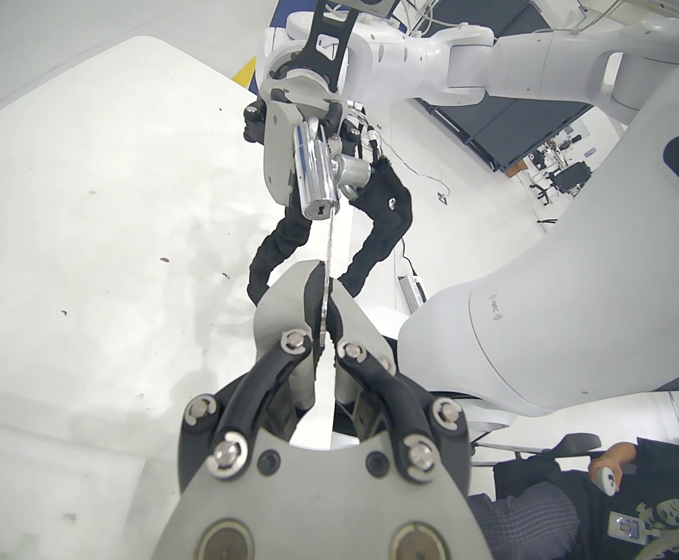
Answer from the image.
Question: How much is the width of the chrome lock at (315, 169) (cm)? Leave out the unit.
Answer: 1.9

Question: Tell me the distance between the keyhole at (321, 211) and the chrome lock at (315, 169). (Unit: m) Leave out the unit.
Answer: 0.020

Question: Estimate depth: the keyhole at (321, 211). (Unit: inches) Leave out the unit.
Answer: 5.1

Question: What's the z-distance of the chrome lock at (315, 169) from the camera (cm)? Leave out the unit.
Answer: 12.3

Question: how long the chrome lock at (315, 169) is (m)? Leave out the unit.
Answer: 0.052

